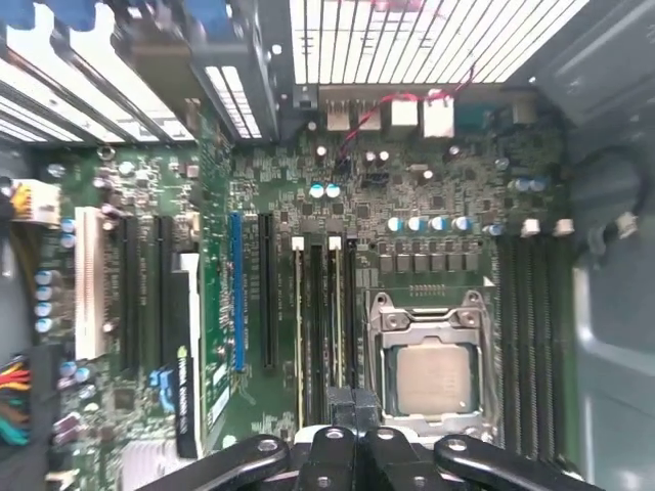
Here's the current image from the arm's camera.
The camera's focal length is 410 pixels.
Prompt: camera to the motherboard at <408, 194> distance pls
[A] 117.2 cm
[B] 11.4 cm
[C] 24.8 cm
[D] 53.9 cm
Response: C

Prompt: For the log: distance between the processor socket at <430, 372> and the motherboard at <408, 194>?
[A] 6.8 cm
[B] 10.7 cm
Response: B

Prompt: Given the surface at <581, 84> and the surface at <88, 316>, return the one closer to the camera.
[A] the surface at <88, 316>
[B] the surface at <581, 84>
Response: B

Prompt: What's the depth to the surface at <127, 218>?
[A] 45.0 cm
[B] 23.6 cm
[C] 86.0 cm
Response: B

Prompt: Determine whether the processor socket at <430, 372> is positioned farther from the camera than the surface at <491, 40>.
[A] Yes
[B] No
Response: A

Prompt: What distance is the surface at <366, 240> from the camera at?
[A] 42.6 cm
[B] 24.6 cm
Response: B

